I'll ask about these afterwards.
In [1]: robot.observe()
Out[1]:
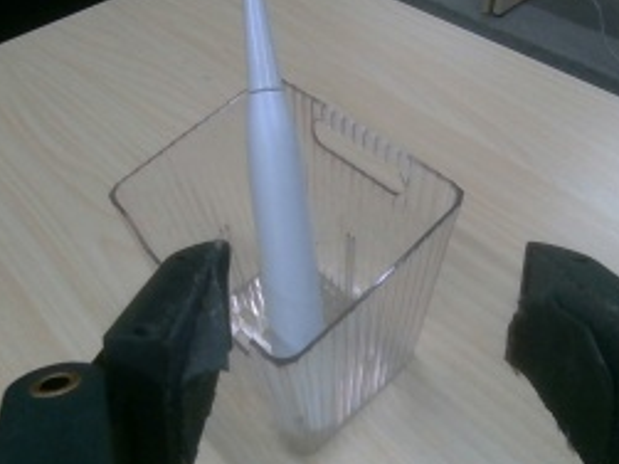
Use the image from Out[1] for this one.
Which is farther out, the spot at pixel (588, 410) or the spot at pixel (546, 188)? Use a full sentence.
Between the spot at pixel (588, 410) and the spot at pixel (546, 188), the one lying at greater depth is the spot at pixel (546, 188).

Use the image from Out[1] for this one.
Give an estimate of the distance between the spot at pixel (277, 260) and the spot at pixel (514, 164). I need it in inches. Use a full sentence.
Measured point to point, the spot at pixel (277, 260) and the spot at pixel (514, 164) are 8.4 in apart.

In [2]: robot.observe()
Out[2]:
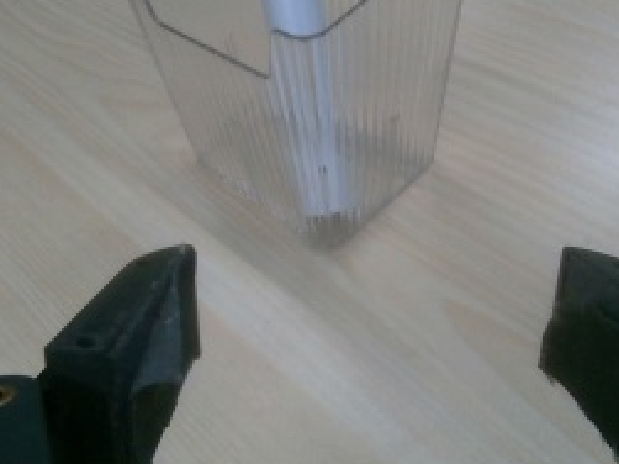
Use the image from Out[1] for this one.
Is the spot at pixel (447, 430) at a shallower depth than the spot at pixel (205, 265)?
no

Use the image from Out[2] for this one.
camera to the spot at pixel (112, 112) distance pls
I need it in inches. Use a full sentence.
The range from the camera to the spot at pixel (112, 112) is 12.6 in.

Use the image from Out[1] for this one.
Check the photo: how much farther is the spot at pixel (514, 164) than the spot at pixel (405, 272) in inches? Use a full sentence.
The front-to-back separation from the spot at pixel (405, 272) back to the spot at pixel (514, 164) is 7.1 in.

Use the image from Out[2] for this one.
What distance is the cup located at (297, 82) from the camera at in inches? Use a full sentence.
The range from the camera to the cup located at (297, 82) is 6.6 in.

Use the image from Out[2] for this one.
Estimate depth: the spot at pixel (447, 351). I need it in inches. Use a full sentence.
By my estimate, the spot at pixel (447, 351) is 8.0 in from the camera.

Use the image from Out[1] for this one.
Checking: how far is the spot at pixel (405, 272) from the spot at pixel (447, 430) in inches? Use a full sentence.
The segment joining the spot at pixel (405, 272) and the spot at pixel (447, 430) has a length of 4.2 in.

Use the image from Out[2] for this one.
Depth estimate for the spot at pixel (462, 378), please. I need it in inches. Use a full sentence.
Along the camera's viewing axis, the spot at pixel (462, 378) is 7.7 in out.

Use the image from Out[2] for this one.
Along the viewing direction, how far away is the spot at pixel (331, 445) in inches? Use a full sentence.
From the lens, the spot at pixel (331, 445) is about 7.3 in away.

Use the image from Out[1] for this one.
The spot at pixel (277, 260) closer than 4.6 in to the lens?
no

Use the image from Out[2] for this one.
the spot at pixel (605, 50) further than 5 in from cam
yes

